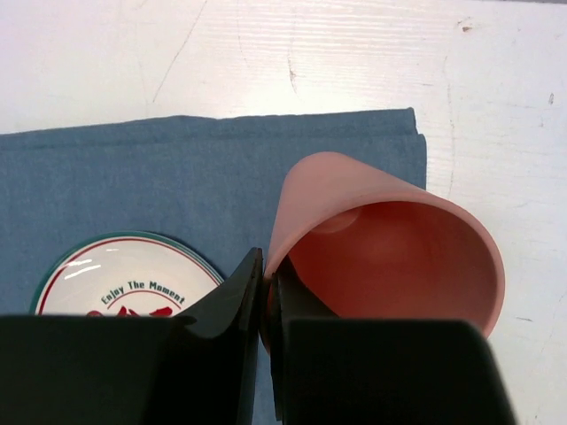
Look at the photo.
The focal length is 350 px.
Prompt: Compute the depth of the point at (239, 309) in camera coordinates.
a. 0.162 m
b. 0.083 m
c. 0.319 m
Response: b

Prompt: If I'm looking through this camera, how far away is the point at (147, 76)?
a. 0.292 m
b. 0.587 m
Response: a

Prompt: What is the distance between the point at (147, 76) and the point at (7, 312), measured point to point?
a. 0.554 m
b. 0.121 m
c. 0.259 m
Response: c

